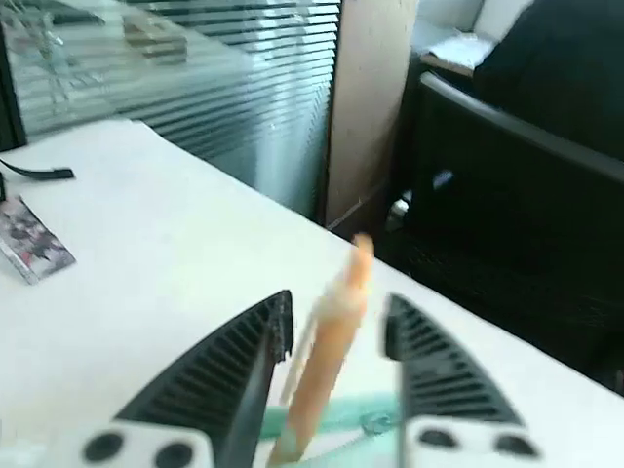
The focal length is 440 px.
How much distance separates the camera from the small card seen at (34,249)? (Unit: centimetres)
The camera is 44.4 centimetres from the small card seen at (34,249).

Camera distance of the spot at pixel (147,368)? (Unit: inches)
It's roughly 14.9 inches from the lens.

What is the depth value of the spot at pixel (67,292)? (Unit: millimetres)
The camera is 421 millimetres from the spot at pixel (67,292).

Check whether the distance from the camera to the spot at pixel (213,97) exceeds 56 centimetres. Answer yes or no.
yes

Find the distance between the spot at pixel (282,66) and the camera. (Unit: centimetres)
That's 107.1 centimetres.

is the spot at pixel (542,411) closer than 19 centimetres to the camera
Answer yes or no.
no

